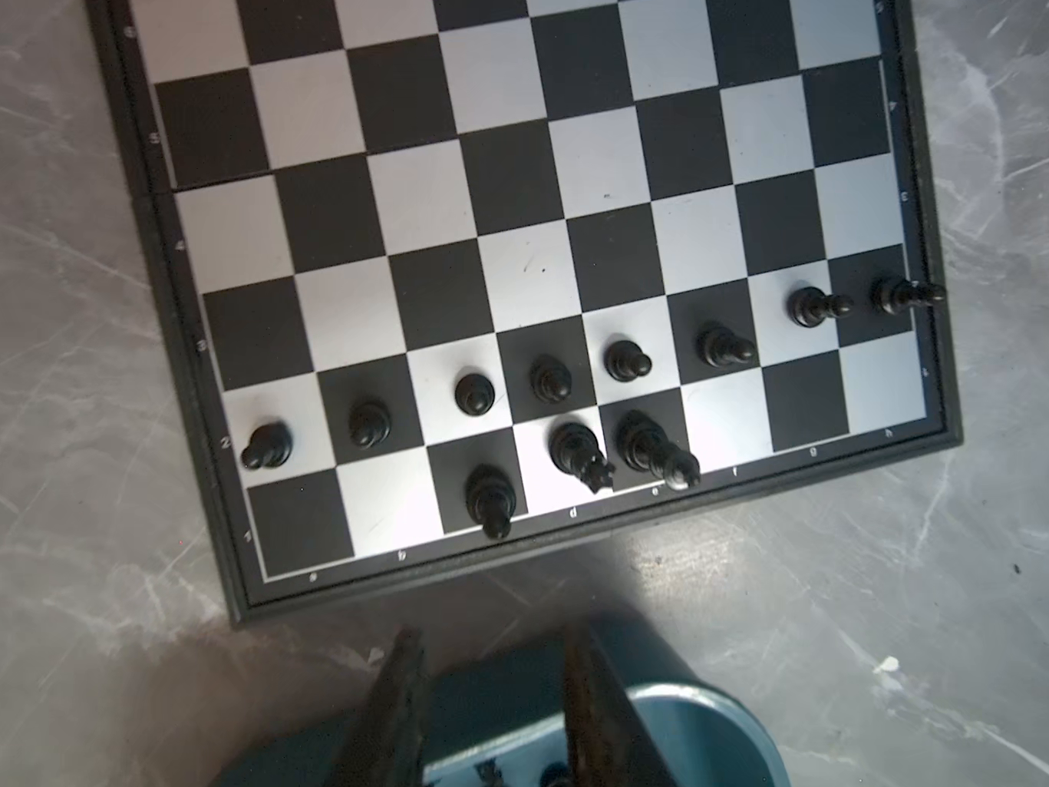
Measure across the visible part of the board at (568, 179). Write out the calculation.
True size ≈ 31.4 cm
Edges: (149, 268), (920, 106)
Size in the image = √((920 - 149)² + (268 - 106)²) = 788 px
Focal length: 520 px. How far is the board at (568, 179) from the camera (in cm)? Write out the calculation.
Depth = focal length × true size / size in the image = 520 × 31.4 / 788 = 20.7 cm
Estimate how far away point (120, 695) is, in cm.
22.1
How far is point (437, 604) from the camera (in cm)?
23.1
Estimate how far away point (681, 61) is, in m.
0.206
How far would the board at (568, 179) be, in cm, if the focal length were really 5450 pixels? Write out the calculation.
Depth = focal length × true size / size in the image = 5450 × 31.4 / 788 = 217.2 cm
